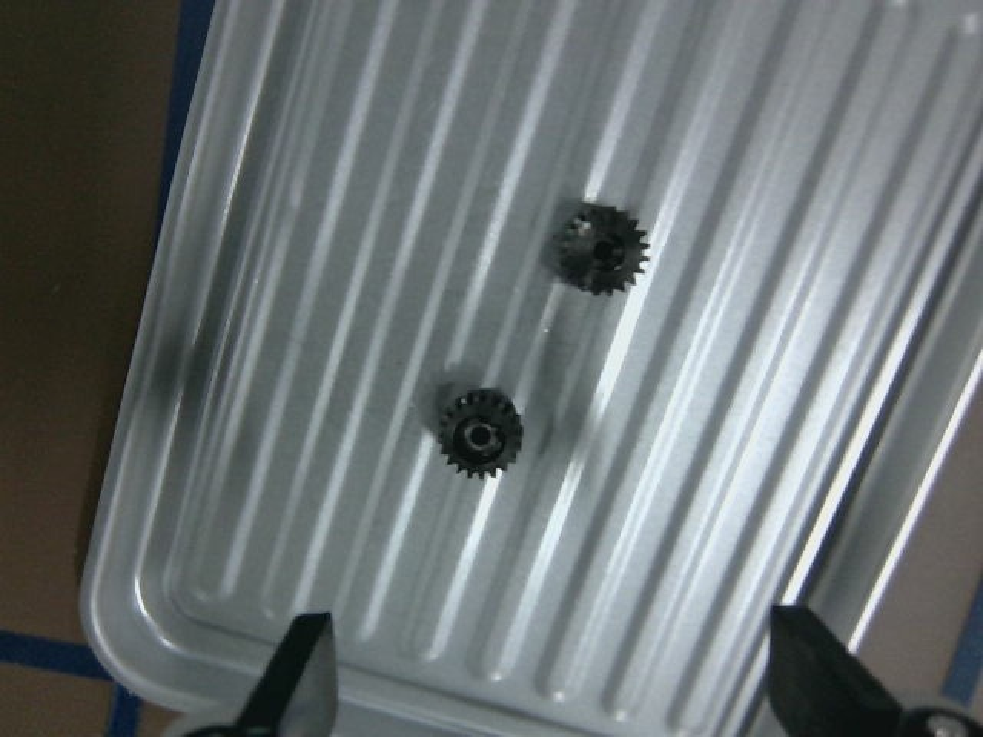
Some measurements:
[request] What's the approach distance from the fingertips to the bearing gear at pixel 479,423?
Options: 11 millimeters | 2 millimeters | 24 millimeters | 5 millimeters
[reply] 24 millimeters
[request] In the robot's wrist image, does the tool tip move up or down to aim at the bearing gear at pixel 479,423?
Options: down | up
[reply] up
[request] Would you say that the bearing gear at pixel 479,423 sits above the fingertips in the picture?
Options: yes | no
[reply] yes
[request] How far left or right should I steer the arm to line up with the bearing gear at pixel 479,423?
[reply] 16 millimeters to the left.
